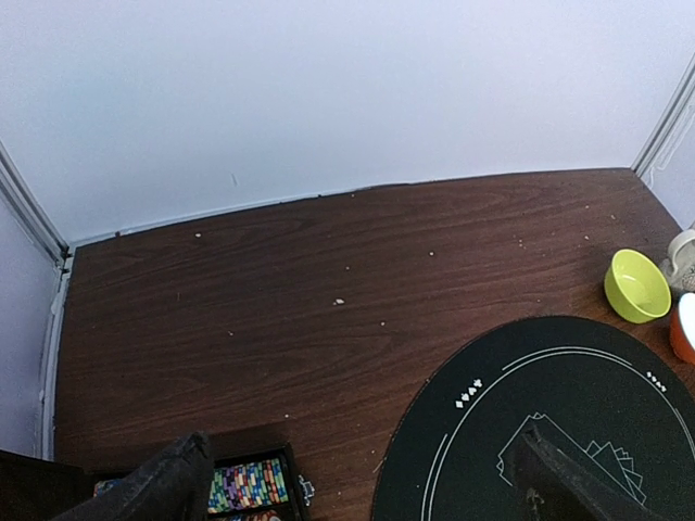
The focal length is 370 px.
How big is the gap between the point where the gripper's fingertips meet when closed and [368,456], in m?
0.25

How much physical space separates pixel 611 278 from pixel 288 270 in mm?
425

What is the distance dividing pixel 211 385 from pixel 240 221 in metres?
0.23

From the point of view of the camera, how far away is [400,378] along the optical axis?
14.33 inches

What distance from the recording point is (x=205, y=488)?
0.09 m

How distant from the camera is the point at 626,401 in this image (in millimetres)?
349

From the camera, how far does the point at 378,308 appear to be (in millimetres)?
410

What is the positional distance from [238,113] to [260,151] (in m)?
0.06

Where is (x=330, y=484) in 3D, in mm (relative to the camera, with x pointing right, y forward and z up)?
(-25, 296, -195)

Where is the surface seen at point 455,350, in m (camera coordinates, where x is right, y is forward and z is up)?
(0.107, 0.386, -0.086)

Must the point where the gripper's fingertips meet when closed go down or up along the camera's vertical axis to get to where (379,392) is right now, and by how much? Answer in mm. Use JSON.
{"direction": "down", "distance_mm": 69}

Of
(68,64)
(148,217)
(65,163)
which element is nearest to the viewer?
(68,64)

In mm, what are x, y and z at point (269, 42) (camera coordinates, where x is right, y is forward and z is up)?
(-95, 335, 248)

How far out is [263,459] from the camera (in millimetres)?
278

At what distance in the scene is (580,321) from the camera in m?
0.41

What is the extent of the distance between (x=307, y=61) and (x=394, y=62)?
10.6 centimetres

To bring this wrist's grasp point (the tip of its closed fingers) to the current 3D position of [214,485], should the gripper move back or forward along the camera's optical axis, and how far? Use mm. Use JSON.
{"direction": "forward", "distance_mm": 154}

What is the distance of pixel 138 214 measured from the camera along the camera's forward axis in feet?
1.50

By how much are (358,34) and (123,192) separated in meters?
0.37

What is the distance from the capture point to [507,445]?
12.65 inches

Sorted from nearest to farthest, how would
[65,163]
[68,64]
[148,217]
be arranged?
[68,64], [65,163], [148,217]

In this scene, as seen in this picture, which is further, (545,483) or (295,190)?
(295,190)

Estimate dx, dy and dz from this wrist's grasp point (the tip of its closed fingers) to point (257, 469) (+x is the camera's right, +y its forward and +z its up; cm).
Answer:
(-8.3, 17.0, -11.1)

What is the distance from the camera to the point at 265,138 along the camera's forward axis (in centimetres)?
43.3

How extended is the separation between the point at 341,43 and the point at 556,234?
1.345ft

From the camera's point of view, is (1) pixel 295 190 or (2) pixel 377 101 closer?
(2) pixel 377 101

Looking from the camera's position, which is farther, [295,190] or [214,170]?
[295,190]
